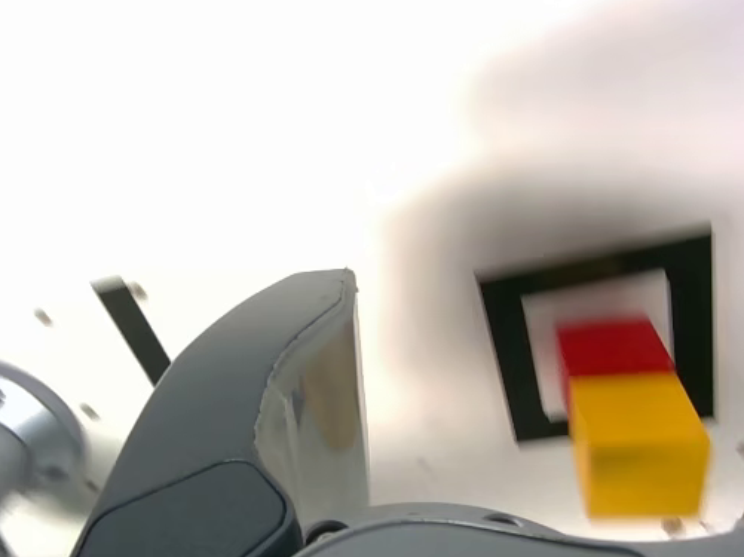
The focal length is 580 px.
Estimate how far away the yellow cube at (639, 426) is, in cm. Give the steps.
Physical size ≈ 5.5 cm
Edges: (639, 375), (639, 516)
Size in pixels = 516 − 375 = 141 px
Depth = focal length × physical size / size in pixels = 580 × 5.5 / 141 = 22.6 cm
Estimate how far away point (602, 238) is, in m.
0.246
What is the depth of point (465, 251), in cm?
25.9
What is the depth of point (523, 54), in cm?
21.4
